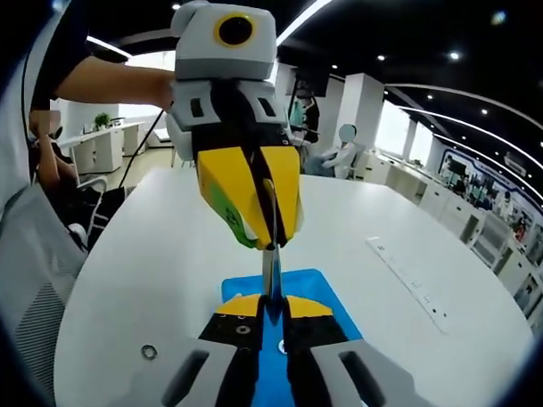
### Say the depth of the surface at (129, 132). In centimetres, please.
286.0 centimetres.

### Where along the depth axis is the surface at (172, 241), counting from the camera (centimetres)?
29.3 centimetres.

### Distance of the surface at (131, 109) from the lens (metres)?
3.107 metres.

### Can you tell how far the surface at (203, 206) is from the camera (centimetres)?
42.3 centimetres.

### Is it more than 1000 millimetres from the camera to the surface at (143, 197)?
Nope.

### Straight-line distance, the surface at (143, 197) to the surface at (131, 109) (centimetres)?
460.1 centimetres.

